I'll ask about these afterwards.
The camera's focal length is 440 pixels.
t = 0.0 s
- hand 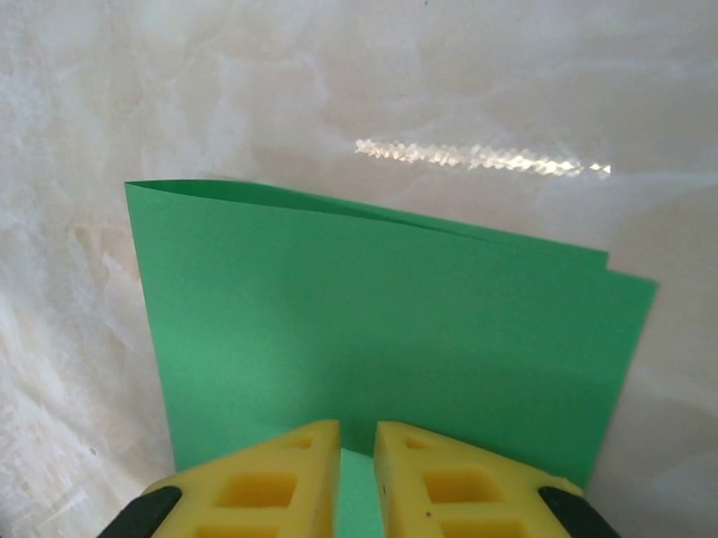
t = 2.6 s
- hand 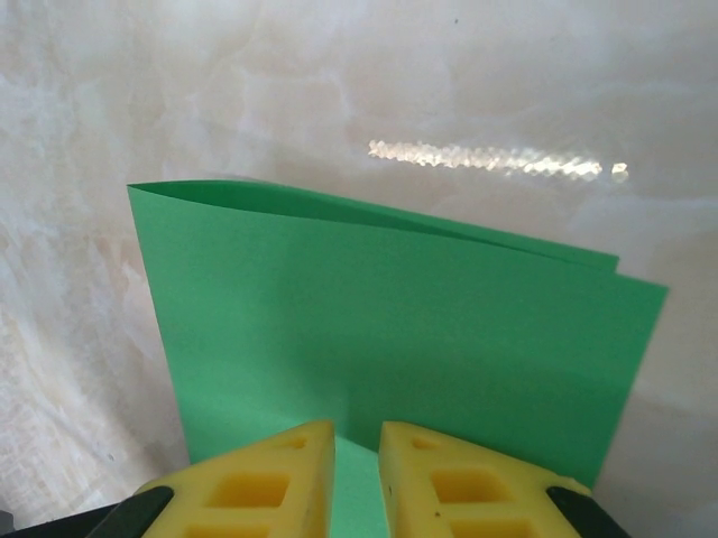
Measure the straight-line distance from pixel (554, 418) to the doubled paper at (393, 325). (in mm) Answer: My estimate is 31 millimetres.
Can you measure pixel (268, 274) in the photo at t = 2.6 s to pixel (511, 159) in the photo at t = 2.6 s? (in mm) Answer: Roughly 54 millimetres.
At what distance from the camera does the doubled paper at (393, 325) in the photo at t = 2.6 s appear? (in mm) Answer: The depth is 81 millimetres.
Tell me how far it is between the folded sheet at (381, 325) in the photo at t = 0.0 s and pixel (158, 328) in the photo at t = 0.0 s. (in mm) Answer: They're about 70 millimetres apart.
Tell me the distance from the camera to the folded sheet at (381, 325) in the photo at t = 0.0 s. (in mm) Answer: The depth is 82 millimetres.
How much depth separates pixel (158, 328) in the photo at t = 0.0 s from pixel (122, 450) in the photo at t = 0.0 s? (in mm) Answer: by 47 millimetres
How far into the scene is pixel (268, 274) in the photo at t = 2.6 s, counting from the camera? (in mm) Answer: 94 millimetres, roughly.
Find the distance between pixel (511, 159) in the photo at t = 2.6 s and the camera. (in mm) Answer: 64 millimetres, roughly.
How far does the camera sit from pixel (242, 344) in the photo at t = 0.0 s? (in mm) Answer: About 103 millimetres.
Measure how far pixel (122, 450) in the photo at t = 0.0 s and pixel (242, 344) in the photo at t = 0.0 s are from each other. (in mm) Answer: Best guess: 102 millimetres.
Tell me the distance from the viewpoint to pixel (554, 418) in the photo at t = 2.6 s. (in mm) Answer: I'd say 70 millimetres.
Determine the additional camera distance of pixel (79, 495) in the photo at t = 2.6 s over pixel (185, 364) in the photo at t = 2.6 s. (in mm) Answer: About 103 millimetres further away.
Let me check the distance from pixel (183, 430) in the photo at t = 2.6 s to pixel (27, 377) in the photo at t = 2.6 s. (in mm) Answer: Somewhere around 147 millimetres.
